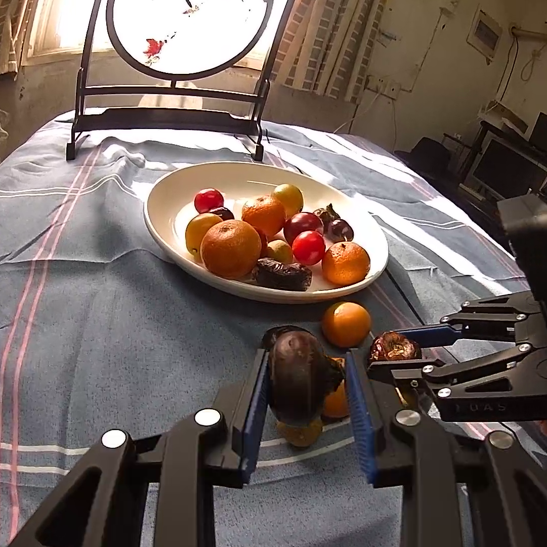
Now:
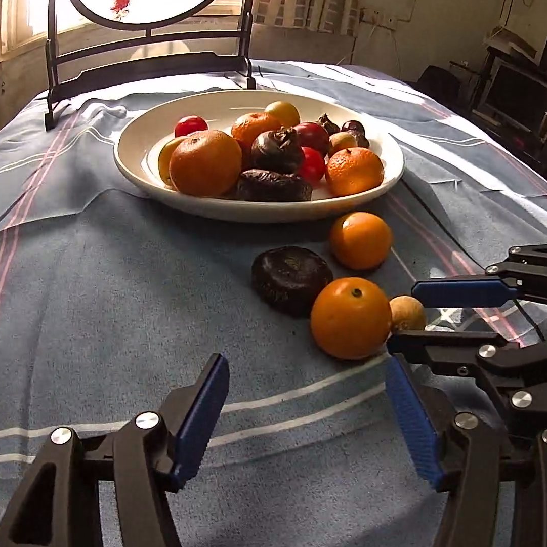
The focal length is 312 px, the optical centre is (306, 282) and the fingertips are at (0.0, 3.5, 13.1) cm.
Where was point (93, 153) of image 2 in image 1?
[120, 205]
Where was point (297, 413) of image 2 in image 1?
[291, 453]
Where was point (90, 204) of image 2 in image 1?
[120, 258]
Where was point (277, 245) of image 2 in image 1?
[281, 323]
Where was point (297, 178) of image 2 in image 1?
[302, 270]
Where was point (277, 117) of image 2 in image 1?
[283, 200]
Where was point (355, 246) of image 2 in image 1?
[342, 329]
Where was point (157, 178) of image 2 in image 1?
[182, 247]
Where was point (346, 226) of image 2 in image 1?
[337, 314]
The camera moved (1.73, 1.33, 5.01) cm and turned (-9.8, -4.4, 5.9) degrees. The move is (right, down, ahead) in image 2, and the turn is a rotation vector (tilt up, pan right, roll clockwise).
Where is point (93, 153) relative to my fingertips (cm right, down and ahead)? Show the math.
In image 1: (120, 205)
Lens distortion: too large to triangulate
Estimated depth ~ 22.3 cm
Right of the camera ~ -20.0 cm
Down from the camera ~ -12.1 cm
From the fingertips = (right, down, depth) - fingertips = (-20.0, -12.1, 22.3) - (0.0, 3.5, 13.1) = (-20.0, -15.6, 9.2) cm
Between the fingers? no
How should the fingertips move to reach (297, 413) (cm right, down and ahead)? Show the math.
In image 1: (291, 453)
Lens distortion: noticeable, but triangulation still works here
With the camera's turn undone = (291, 453) rotated by (9.8, 4.4, -5.9) degrees = (329, 389)
Disparity in x = 329 - 297 = 32 px
Pixels from centre = 329 - 306 = 23 px
Depth = (focal length * move right - pixels from centre * move ahead) / disparity = (312 * 1.73 - 23 * 5.01) / 32 = (539.76 - 115.23) / 32 = 424.53 / 32 = 13.3 cm
Right of the camera ~ -0.4 cm
Down from the camera ~ 6.0 cm
From the fingertips = (right, down, depth) - fingertips = (-0.4, 6.0, 13.3) - (0.0, 3.5, 13.1) = (-0.4, 2.5, 0.2) cm
Between the fingers? no
